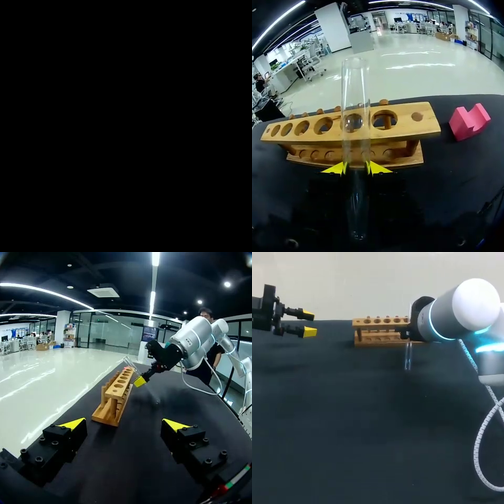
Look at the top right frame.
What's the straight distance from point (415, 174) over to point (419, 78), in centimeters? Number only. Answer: 185
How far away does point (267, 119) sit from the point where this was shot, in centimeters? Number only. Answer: 111
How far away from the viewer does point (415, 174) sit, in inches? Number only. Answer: 5
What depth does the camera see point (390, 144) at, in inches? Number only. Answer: 6
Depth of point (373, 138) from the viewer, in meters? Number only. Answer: 0.08
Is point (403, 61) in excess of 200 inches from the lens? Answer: No
